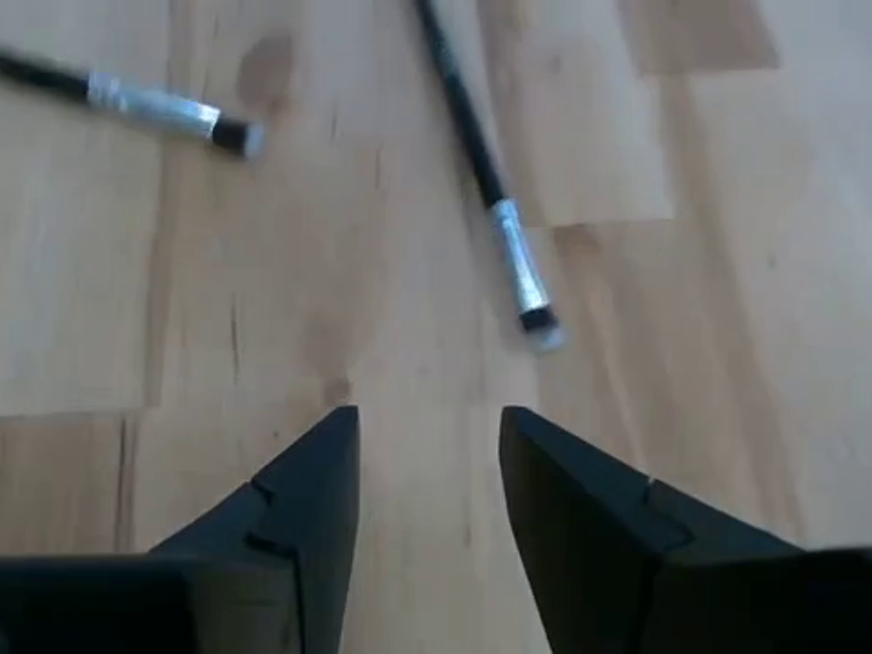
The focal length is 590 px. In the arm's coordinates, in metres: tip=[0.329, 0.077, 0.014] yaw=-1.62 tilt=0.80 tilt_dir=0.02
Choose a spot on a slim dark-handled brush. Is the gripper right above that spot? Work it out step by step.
Slim dark-handled brush: pixel (95, 89)
Spot straight below the gripper: (439, 457)
Gap right in the image ≈ -0.094 m
Gap up in the image ≈ 0.102 m
Image right, in the arm's axes = (cos(yaw), sin(yaw)) = (cos(-1.62), sin(-1.62)) = (-0.049, -0.999)
Image up, in the arm's axes = (-sin(yaw), cos(yaw)) = (0.999, -0.049)
Move = gap right * image right + gap up * image up = -0.094 * (-0.049, -0.999) + 0.102 * (0.999, -0.049) = (0.107, 0.089) m
Target = tip + move = (0.329, 0.077) + (0.107, 0.089) = (0.436, 0.166) m
Length of the move = sqrt(0.107^2 + 0.089^2) = 0.139 m
Lined up (within 0.02 m)? 0.139 >= 0.02, so no
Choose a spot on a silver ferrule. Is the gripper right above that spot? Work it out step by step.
Silver ferrule: pixel (151, 106)
Spot straight below the gripper: (439, 457)
Gap right in the image ≈ -0.077 m
Gap up in the image ≈ 0.096 m
Image right, in the arm's axes = (cos(yaw), sin(yaw)) = (cos(-1.62), sin(-1.62)) = (-0.049, -0.999)
Image up, in the arm's axes = (-sin(yaw), cos(yaw)) = (0.999, -0.049)
Move = gap right * image right + gap up * image up = -0.077 * (-0.049, -0.999) + 0.096 * (0.999, -0.049) = (0.100, 0.072) m
Target = tip + move = (0.329, 0.077) + (0.100, 0.072) = (0.429, 0.149) m
Length of the move = sqrt(0.100^2 + 0.072^2) = 0.123 m
Lined up (within 0.02 m)? 0.123 >= 0.02, so no
